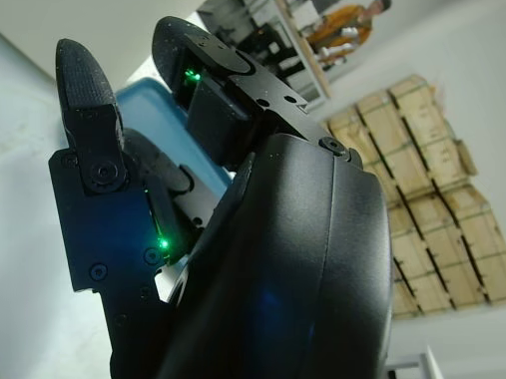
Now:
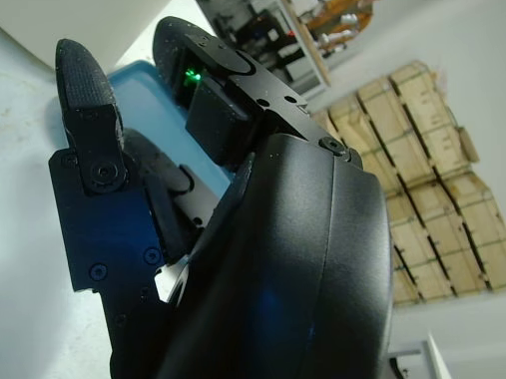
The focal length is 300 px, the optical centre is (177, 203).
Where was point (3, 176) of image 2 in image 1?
[18, 188]
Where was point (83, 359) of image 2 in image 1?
[89, 365]
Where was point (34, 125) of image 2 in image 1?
[47, 140]
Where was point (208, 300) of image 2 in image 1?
on the gripper
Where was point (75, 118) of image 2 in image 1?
on the gripper
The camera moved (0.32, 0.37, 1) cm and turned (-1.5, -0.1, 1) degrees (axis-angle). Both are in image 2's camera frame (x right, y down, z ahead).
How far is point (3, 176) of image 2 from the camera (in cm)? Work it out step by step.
In image 1: (18, 188)
Lens distortion: small
With the camera's turn undone = (18, 188) rotated by (1.5, 0.1, -1) degrees = (18, 183)
Disparity in x = 18 - 3 = 15 px
Pixels from centre = 18 - 177 = -159 px
Depth = (focal length * move right - pixels from centre * move ahead) / disparity = (300 * 0.32 - (-159) * 1) / 15 = (96 - (-159)) / 15 = 255 / 15 = 17.0 cm
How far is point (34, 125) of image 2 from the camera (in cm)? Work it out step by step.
In image 1: (47, 140)
Lens distortion: small
With the camera's turn undone = (47, 140) rotated by (1.5, 0.1, -1) degrees = (46, 134)
Disparity in x = 46 - 34 = 12 px
Pixels from centre = 46 - 177 = -131 px
Depth = (focal length * move right - pixels from centre * move ahead) / disparity = (300 * 0.32 - (-131) * 1) / 12 = (96 - (-131)) / 12 = 227 / 12 = 18.9 cm
